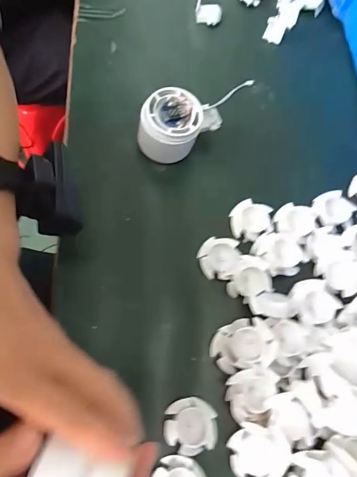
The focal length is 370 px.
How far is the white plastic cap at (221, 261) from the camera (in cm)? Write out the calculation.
Edge pixels: (196, 257), (241, 257)
Actual size ~ 4.2 cm
Size in the image = 241 - 196 = 45 px
Distance = focal length * actual size / size in the image = 370 * 4.2 / 45 = 34.5 cm
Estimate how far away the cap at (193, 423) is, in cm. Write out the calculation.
Edge pixels: (190, 396), (190, 456)
Actual size ~ 4.8 cm
Size in the image = 456 - 396 = 60 px
Distance = focal length * actual size / size in the image = 370 * 4.8 / 60 = 29.6 cm
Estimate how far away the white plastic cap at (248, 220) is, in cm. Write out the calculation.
Edge pixels: (229, 220), (271, 220)
Actual size ~ 4.2 cm
Size in the image = 271 - 229 = 42 px
Distance = focal length * actual size / size in the image = 370 * 4.2 / 42 = 37.0 cm
